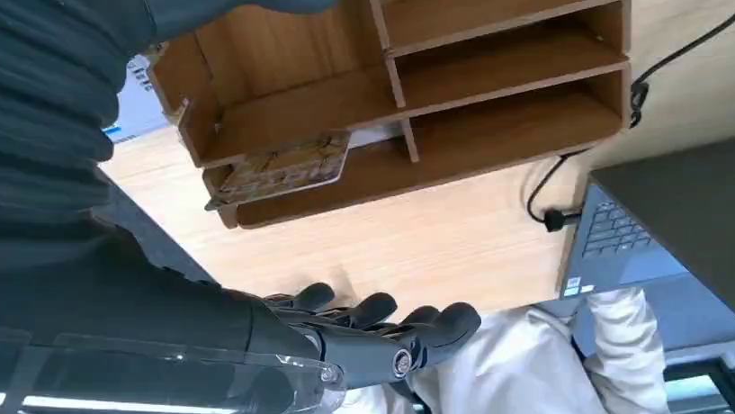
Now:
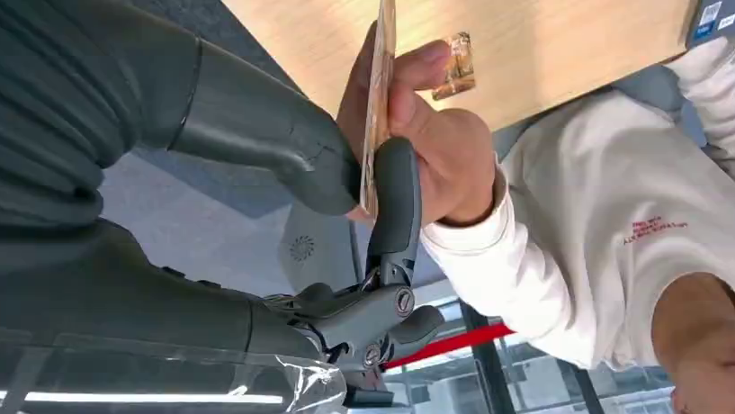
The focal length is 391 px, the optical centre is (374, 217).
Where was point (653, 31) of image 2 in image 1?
[533, 284]
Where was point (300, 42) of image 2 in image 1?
[226, 256]
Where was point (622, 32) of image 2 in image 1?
[509, 281]
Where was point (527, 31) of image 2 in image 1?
[429, 272]
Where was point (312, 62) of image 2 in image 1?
[235, 269]
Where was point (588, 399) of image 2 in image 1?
out of view
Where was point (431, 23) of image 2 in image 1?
[345, 259]
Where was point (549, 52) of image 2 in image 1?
[448, 286]
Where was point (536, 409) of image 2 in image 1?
out of view
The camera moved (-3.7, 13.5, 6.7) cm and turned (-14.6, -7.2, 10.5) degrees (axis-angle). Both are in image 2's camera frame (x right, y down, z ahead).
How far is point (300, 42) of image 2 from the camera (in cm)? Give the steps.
Match in image 1: (226, 256)
Lens distortion: small
Without the rotation = (226, 256) rotated by (14.6, 7.2, -10.5) degrees = (280, 178)
Parallax in y = 178 − 42 = 136 px
Pixels from centre = 178 − 217 = -39 px
Depth = (focal length × move down − pixels from centre × move ahead) ÷ parallax = (391 × 13.5 − (-39) × 6.7) ÷ 136 = (5278.5 − (-261.3)) ÷ 136 = 5539.8 ÷ 136 = 40.7 cm
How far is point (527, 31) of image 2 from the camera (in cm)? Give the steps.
Match in image 1: (429, 272)
Lens distortion: small
Without the rotation = (429, 272) rotated by (14.6, 7.2, -10.5) degrees = (480, 156)
Parallax in y = 156 − 31 = 125 px
Pixels from centre = 156 − 217 = -61 px
Depth = (focal length × move down − pixels from centre × move ahead) ÷ parallax = (391 × 13.5 − (-61) × 6.7) ÷ 125 = (5278.5 − (-408.7)) ÷ 125 = 5687.2 ÷ 125 = 45.5 cm
